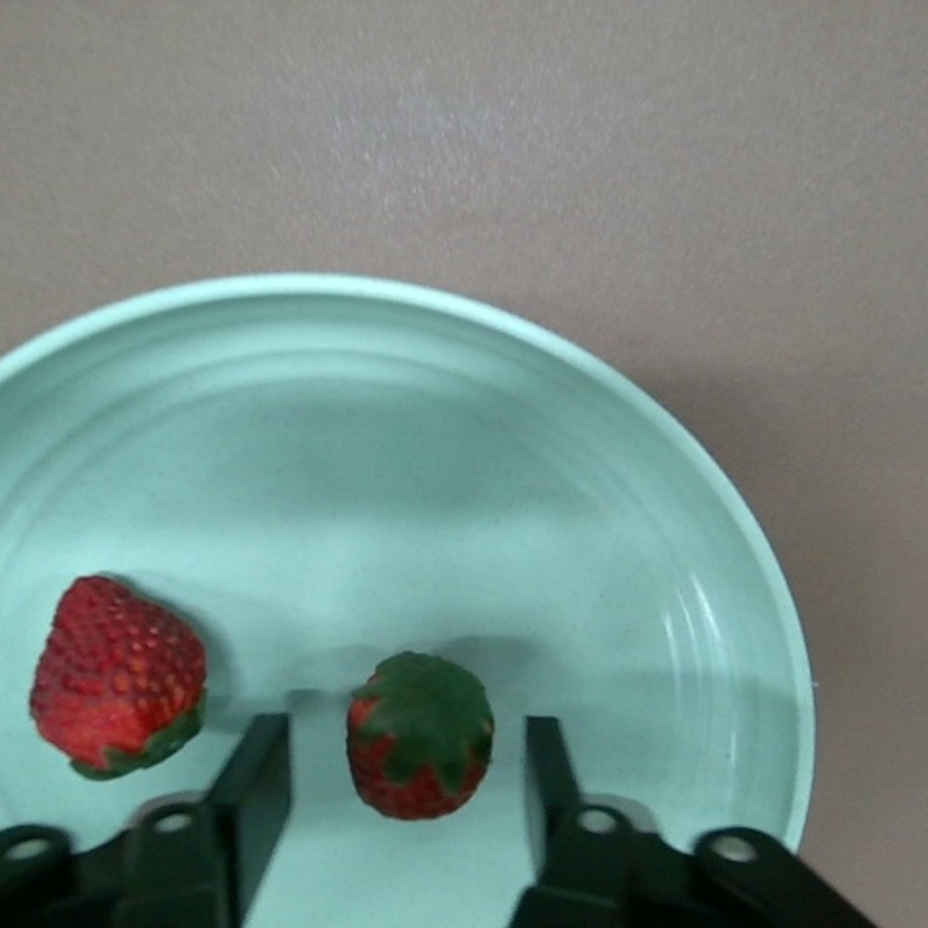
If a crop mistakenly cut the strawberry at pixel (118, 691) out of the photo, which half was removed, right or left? left
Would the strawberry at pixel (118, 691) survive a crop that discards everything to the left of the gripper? no
